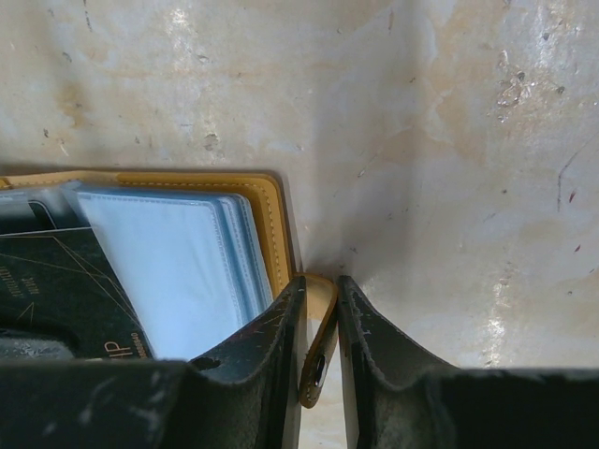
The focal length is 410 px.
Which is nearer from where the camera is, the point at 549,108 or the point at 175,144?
the point at 549,108

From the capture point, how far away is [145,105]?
132 mm

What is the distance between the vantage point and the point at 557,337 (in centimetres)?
13.7

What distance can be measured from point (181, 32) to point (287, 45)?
31 millimetres

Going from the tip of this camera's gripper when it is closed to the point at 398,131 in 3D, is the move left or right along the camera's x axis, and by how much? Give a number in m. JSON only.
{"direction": "right", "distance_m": 0.020}

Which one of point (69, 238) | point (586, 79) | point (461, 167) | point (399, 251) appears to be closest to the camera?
point (586, 79)

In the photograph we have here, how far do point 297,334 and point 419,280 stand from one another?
6.0cm

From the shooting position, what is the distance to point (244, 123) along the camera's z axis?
4.95 inches

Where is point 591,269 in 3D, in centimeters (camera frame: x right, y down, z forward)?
(9.3, 1.4, 12.0)

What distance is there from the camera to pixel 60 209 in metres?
0.153

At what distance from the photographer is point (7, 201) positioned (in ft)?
0.508

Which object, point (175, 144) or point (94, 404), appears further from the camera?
point (175, 144)

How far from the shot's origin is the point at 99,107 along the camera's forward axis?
0.448 ft

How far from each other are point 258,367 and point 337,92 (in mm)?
77

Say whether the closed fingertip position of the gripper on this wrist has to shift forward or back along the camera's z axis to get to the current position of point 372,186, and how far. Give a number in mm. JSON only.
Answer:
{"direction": "back", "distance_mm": 23}

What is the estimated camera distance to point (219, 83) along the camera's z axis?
0.121 m

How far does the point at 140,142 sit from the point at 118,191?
0.018m

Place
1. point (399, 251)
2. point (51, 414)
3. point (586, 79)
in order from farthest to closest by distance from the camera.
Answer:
point (399, 251) > point (586, 79) > point (51, 414)

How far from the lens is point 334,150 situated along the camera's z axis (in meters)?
0.122

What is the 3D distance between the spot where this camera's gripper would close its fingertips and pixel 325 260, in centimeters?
0.9

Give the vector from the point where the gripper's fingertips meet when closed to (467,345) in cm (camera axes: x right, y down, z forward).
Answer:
(5.6, 2.5, 0.1)

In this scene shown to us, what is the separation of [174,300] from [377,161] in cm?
9.5

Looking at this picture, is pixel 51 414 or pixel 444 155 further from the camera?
pixel 444 155

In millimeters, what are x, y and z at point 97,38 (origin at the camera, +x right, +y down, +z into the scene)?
(-59, -55, 124)

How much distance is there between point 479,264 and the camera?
129mm

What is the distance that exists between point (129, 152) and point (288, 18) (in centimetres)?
7.2

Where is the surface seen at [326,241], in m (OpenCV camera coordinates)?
(0.010, 0.006, 0.141)
